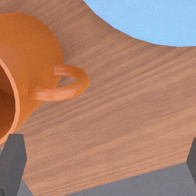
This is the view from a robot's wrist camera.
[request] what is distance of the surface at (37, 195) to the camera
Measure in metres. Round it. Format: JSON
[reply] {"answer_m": 0.33}
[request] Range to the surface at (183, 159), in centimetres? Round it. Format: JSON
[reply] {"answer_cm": 27}
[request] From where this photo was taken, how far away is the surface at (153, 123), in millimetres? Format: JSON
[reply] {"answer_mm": 261}
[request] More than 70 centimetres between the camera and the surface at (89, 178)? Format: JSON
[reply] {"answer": false}
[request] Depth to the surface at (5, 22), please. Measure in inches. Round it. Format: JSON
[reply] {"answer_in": 8}
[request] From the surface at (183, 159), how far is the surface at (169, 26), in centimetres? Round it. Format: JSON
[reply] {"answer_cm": 14}
